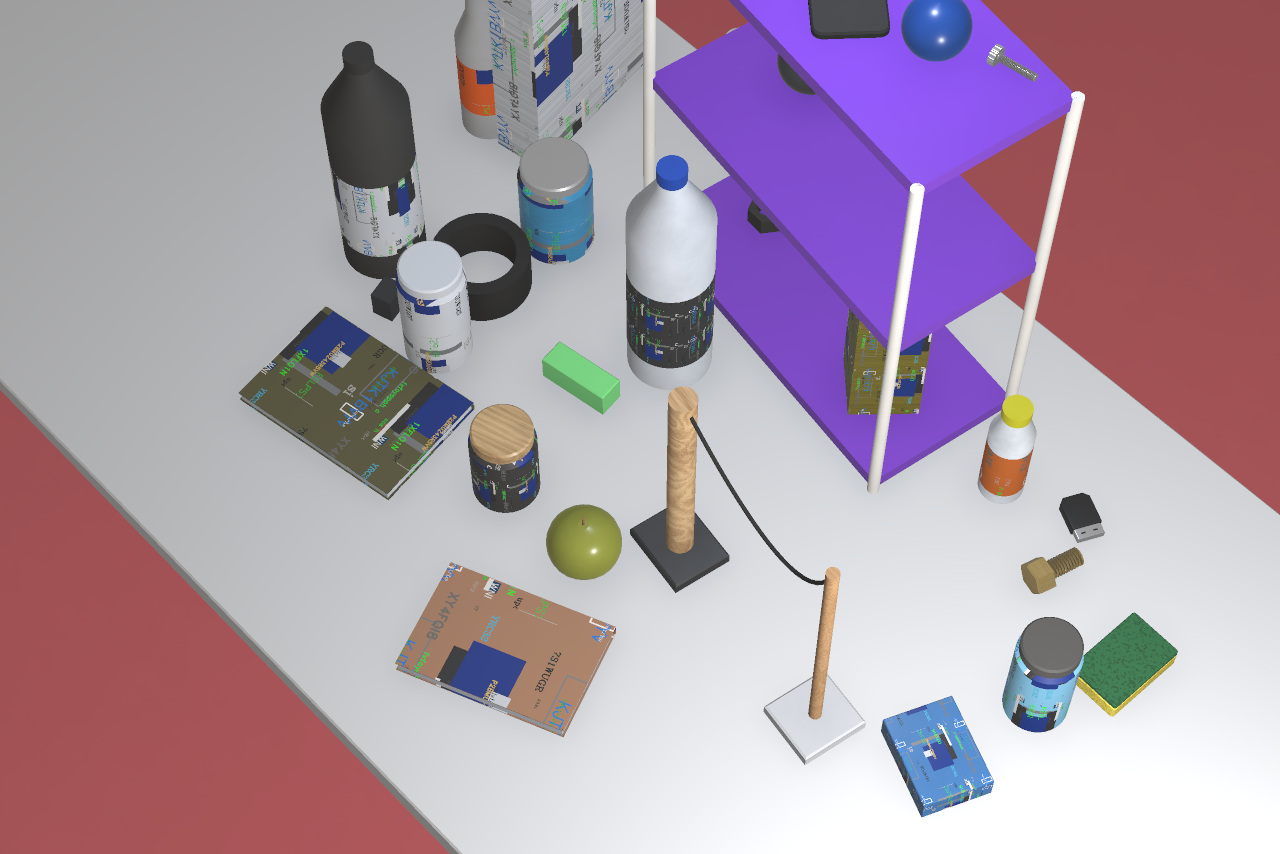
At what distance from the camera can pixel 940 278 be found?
7.771 feet

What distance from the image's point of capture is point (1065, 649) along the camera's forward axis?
2.302 meters

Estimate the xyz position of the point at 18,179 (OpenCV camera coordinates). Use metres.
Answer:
(-0.673, -0.268, 2.750)

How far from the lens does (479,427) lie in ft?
8.049

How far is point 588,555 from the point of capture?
2434mm

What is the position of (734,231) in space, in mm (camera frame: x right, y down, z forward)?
(100, -207, 2692)

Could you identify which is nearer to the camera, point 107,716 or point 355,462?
point 355,462

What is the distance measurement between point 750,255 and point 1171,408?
3.334ft

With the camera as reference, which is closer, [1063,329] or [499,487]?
[499,487]

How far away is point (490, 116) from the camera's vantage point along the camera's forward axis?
2746 millimetres

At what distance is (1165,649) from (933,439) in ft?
1.040

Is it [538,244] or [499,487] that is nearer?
[499,487]

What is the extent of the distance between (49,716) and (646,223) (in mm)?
1253

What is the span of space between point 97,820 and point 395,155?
3.532 ft

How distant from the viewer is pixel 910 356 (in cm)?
248.1

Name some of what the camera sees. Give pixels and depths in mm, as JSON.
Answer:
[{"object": "bolt", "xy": [1008, 62], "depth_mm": 2184}]

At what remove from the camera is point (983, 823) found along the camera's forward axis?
7.702 ft

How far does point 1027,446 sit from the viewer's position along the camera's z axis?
8.030 ft
